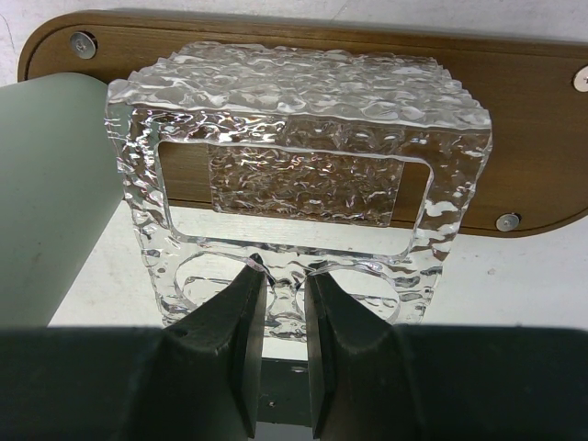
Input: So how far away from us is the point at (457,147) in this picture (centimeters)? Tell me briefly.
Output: The point at (457,147) has a depth from the camera of 9.2 centimeters.
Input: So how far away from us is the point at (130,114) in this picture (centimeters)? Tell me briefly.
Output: The point at (130,114) has a depth from the camera of 9.7 centimeters.
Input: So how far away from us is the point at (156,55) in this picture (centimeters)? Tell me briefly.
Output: The point at (156,55) has a depth from the camera of 16.4 centimeters.
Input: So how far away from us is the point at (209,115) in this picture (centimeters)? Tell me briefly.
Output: The point at (209,115) has a depth from the camera of 9.5 centimeters.
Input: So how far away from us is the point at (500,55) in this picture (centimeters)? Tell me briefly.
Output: The point at (500,55) has a depth from the camera of 15.0 centimeters.
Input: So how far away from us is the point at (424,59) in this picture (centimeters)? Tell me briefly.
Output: The point at (424,59) has a depth from the camera of 15.2 centimeters.
